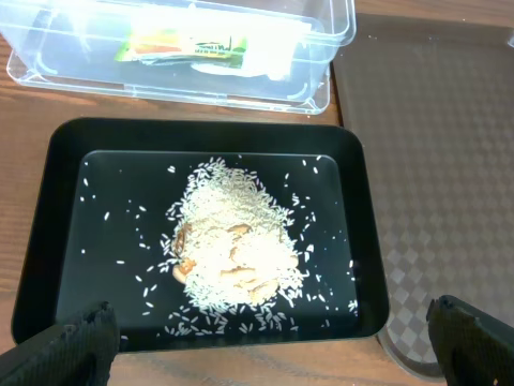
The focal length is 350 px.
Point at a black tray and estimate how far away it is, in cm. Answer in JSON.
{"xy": [116, 153], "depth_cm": 32.7}
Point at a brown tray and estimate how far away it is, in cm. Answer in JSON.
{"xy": [493, 196], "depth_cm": 37.0}
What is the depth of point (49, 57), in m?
0.319
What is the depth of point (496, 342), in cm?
6.7
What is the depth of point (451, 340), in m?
0.079
